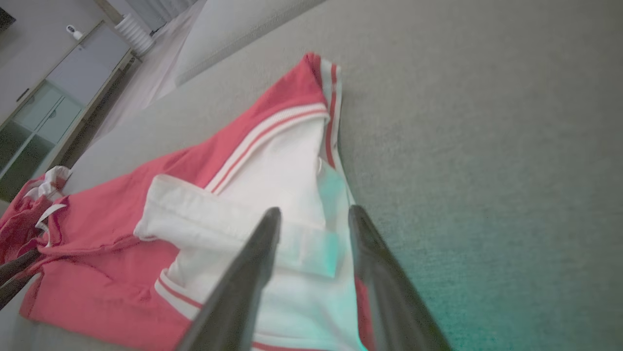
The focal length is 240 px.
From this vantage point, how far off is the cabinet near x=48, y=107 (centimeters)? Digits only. 174.4
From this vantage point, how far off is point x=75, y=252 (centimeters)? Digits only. 23.2
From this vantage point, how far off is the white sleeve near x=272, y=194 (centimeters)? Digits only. 14.7
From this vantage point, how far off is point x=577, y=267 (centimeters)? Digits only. 9.1
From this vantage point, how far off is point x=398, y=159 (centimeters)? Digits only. 14.3
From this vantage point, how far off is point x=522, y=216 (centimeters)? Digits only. 10.6
